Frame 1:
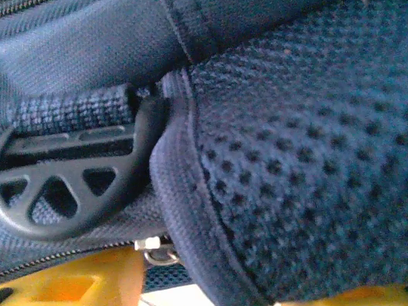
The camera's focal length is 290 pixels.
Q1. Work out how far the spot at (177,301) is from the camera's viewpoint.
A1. About 0.225 meters.

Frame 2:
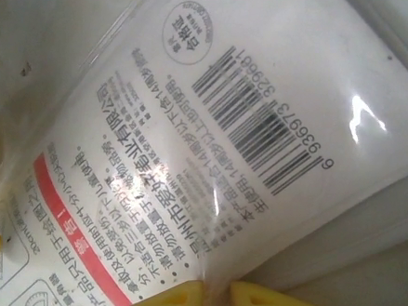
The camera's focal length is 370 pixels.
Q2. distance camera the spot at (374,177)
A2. About 0.074 meters.

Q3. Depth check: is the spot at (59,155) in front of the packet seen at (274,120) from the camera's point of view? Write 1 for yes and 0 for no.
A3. 0

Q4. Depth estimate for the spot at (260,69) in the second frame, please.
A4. About 0.085 meters.

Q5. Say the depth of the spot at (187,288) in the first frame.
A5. About 0.225 meters.

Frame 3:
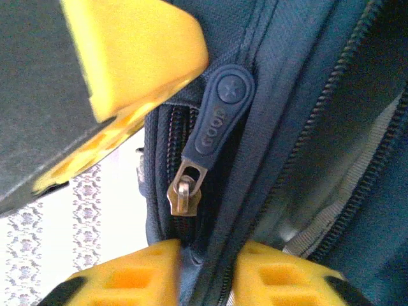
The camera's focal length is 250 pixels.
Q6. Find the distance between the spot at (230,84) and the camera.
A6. About 0.068 meters.

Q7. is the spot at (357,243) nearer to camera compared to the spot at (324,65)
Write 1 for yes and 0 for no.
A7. 0

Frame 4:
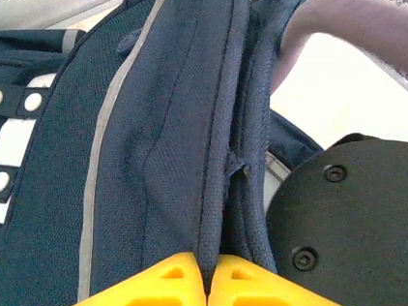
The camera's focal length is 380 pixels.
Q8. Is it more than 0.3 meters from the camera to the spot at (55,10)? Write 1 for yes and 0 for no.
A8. 1

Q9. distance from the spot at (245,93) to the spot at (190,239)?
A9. About 0.042 meters.

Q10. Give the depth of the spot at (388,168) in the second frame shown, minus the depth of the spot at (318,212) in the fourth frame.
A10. -0.033 meters.

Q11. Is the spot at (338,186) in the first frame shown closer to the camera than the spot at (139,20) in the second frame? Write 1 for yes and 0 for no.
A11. 1

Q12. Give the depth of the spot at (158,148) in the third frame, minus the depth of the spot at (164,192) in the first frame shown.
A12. 0.026 meters.

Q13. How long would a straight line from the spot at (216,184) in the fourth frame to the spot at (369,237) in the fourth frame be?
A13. About 0.041 meters.

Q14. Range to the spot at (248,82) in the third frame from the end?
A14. About 0.086 meters.

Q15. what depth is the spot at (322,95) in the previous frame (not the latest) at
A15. About 0.066 meters.

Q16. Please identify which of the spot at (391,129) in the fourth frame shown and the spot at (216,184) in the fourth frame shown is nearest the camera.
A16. The spot at (216,184) in the fourth frame shown.

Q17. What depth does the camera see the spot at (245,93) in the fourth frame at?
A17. About 0.106 meters.

